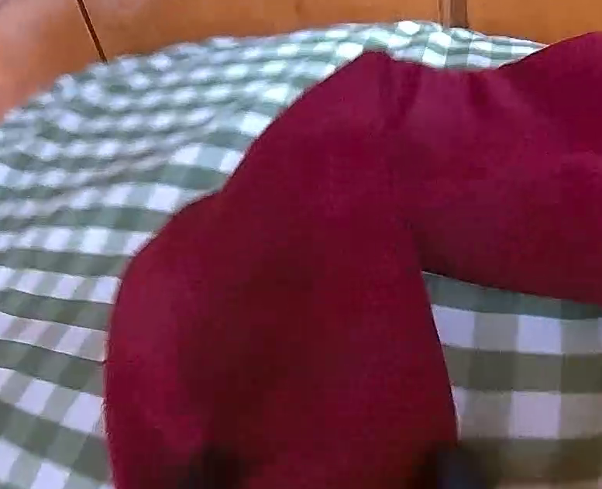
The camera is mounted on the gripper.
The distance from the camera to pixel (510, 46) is 28 centimetres.
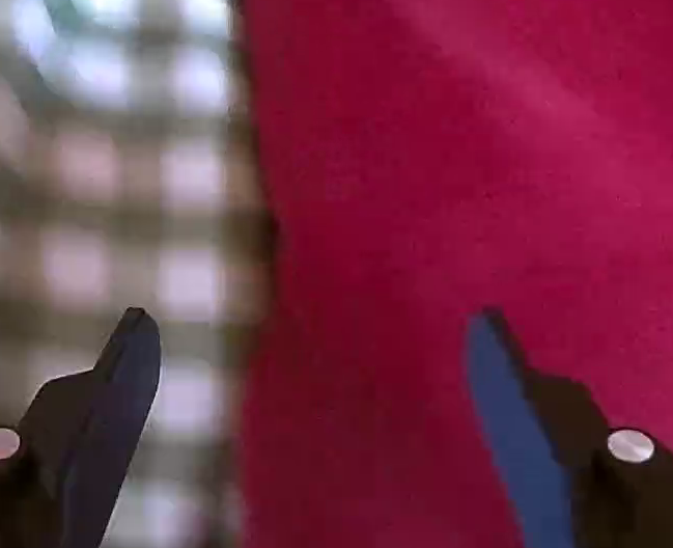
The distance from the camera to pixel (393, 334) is 16 centimetres.
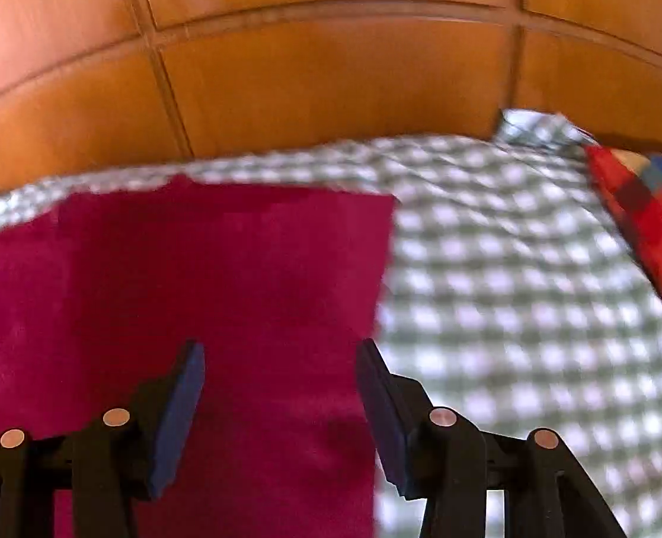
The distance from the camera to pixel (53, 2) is 23 centimetres.
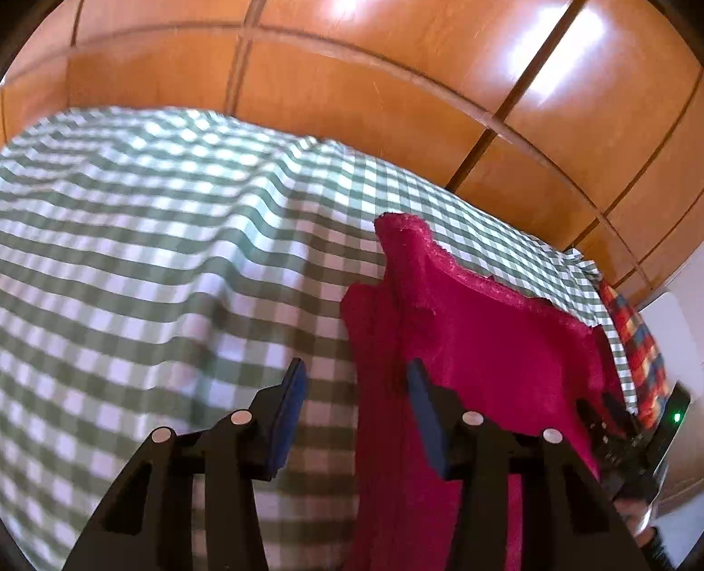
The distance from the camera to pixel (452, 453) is 7 centimetres.
